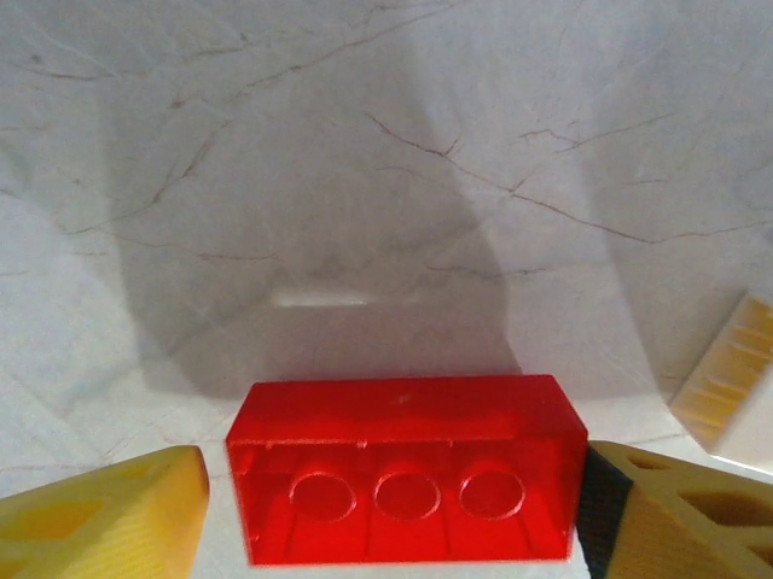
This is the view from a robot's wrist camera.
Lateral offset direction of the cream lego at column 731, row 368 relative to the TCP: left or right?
Right.
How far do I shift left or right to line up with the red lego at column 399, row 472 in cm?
Right 0.2 centimetres.
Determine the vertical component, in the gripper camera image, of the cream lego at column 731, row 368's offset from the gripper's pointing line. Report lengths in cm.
Up 1.7 centimetres.
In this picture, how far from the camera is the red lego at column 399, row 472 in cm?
8.6 centimetres.
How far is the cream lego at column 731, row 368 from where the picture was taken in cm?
9.4 centimetres.
